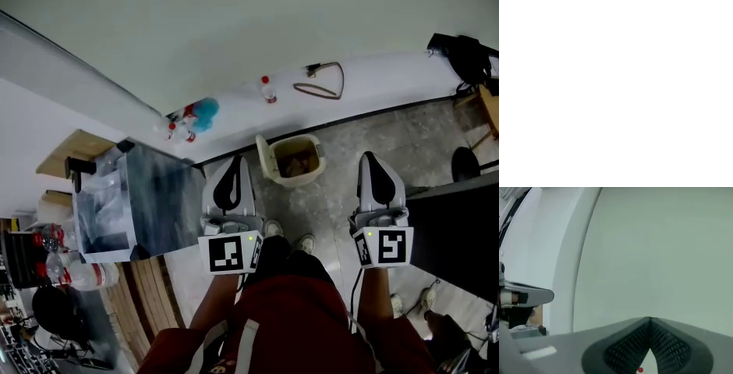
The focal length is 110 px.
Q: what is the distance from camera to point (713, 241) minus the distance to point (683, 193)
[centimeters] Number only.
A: -15.3
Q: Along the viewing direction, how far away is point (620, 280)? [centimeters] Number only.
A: 81.0
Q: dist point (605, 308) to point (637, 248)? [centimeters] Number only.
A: 51.3
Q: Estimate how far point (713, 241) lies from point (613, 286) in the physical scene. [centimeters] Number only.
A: 85.9
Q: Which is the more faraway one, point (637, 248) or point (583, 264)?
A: point (583, 264)
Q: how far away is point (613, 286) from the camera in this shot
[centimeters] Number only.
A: 83.0
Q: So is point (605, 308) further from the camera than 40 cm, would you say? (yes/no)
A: Yes
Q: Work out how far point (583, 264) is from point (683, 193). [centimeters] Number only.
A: 119.6
